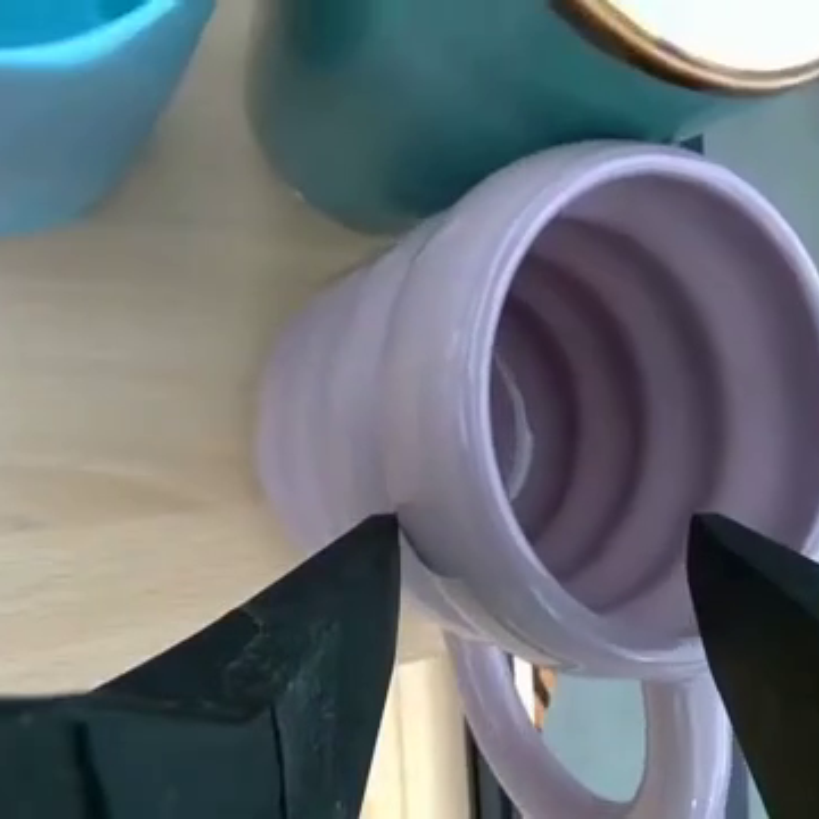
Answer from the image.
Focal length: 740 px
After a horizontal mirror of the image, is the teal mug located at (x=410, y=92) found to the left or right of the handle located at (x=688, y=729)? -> right
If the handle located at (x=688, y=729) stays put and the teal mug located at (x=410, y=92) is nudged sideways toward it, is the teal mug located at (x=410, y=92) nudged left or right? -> right
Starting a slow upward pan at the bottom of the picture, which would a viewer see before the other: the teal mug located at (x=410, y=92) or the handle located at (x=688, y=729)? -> the handle
